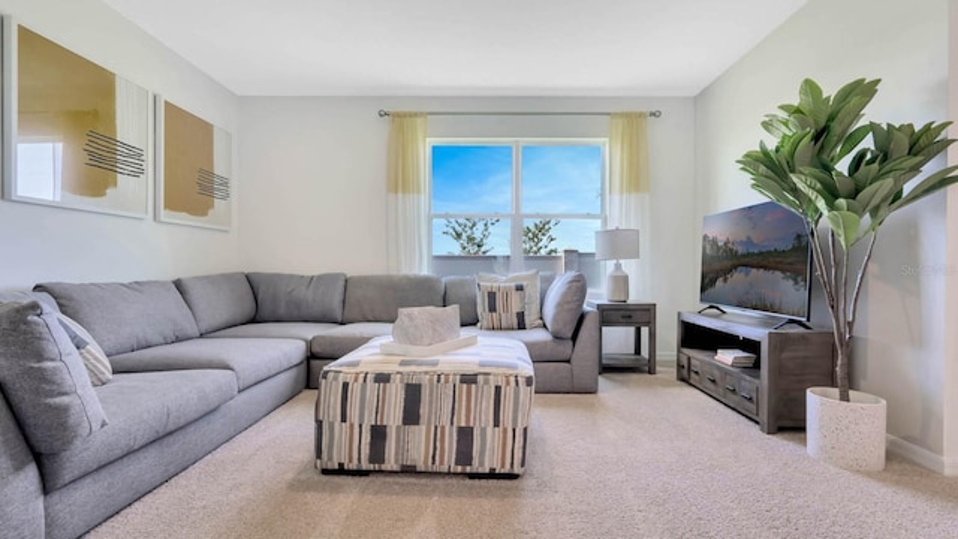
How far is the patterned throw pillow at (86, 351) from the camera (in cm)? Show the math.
Opposite edges: (61, 312), (99, 386)
Physical size ≈ 34.4 cm
Size in the image = sqrt((99 - 61)^2 + (386 - 312)^2) = 83 px
Focal length ≈ 450 px
Distance = focal length * physical size / size in the image = 450 * 34.4 / 83 = 186.5 cm
